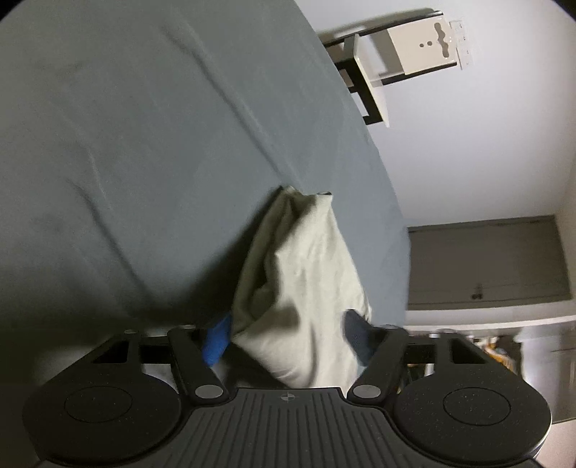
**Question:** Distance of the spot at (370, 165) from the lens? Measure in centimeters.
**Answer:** I'd estimate 47.2 cm.

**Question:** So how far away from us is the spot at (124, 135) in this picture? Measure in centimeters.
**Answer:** Its depth is about 10.5 cm.

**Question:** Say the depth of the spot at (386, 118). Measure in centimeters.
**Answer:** The depth is 115.9 cm.

